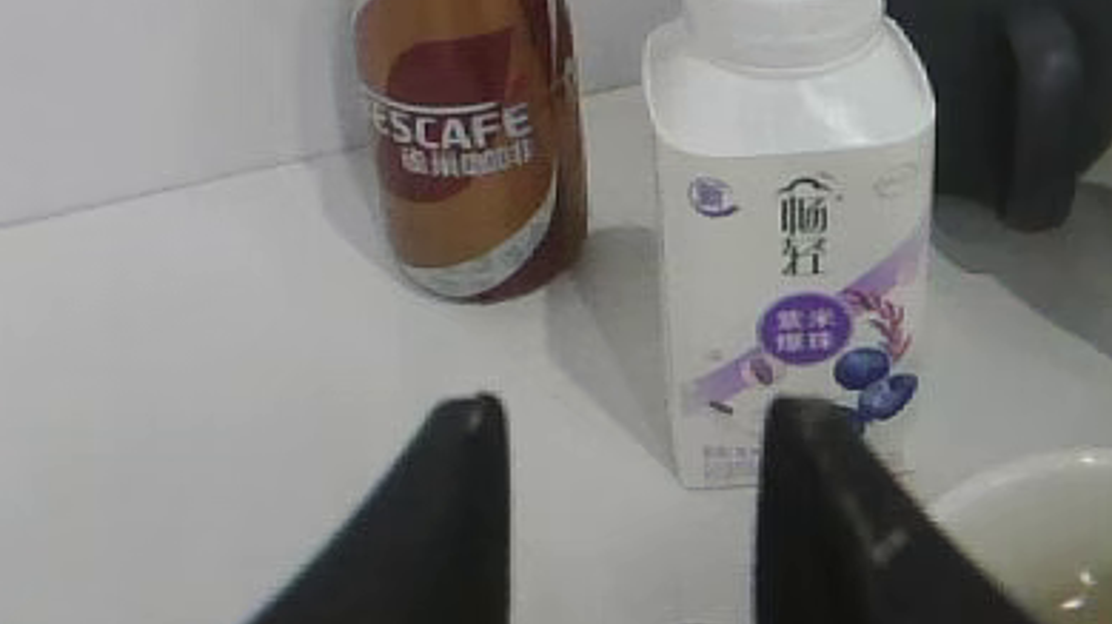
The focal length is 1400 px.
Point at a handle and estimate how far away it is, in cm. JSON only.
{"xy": [1047, 64], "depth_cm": 34.1}
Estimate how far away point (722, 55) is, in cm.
27.3
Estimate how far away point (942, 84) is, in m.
0.368
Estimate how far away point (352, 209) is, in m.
0.416
